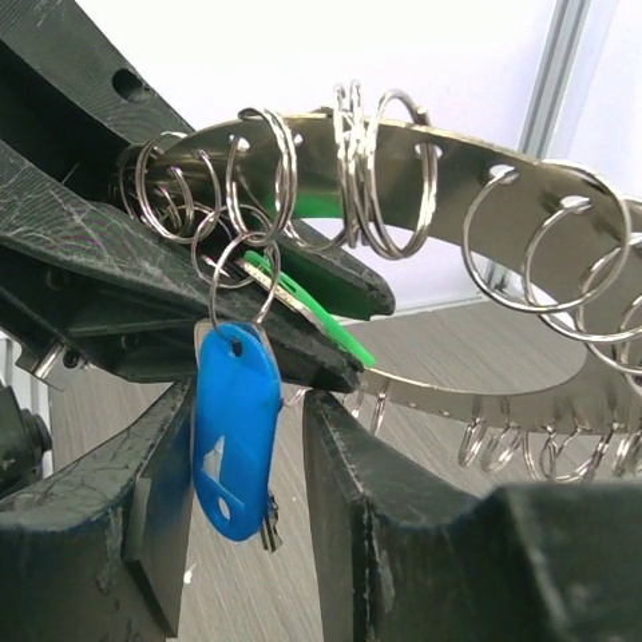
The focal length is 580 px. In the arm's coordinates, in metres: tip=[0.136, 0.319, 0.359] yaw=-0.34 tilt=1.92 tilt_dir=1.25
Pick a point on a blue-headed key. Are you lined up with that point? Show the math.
Blue-headed key: pixel (237, 377)
Going straight down, the gripper lands at: (248, 398)
Gap right in the picture ≈ -0.003 m
Gap up in the picture ≈ -0.029 m, after correcting for the viewing angle (in raw pixels, the point is above the landing spot)
Picture right, in the arm's axes = (cos(yaw), sin(yaw)) = (cos(-0.34), sin(-0.34)) = (0.943, -0.333)
Picture up, in the arm's axes = (-sin(yaw), cos(yaw)) = (0.333, 0.943)
Move = gap right · picture right + gap up · picture up = -0.003 · (0.943, -0.333) + (-0.029) · (0.333, 0.943) = (-0.012, -0.026) m
Goal = tip + move = (0.136, 0.319) + (-0.012, -0.026) = (0.124, 0.293) m
Distance to move = √((-0.012)² + (-0.026)²) = 0.029 m
Lined up (within 0.02 m)? 0.029 ≥ 0.02, so no
